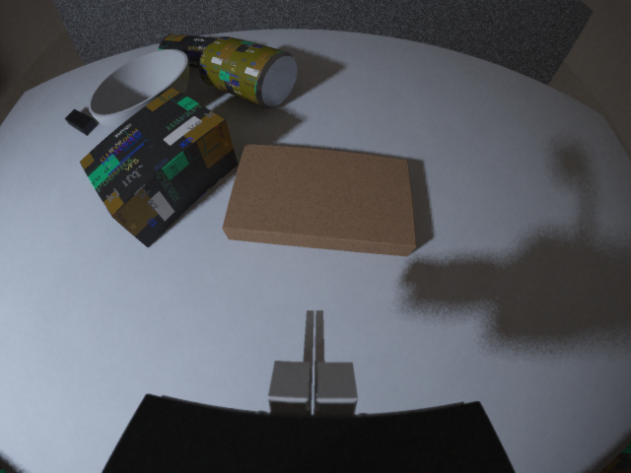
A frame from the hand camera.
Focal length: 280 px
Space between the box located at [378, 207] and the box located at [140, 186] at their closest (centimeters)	1.0
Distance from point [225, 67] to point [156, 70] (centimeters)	14.0
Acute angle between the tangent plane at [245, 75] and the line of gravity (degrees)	31
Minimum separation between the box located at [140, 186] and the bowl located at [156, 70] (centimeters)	0.8
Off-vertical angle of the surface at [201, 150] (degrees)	0
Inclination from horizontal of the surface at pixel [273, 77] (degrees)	90
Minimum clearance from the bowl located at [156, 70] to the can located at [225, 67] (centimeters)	1.3
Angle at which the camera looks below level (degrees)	66
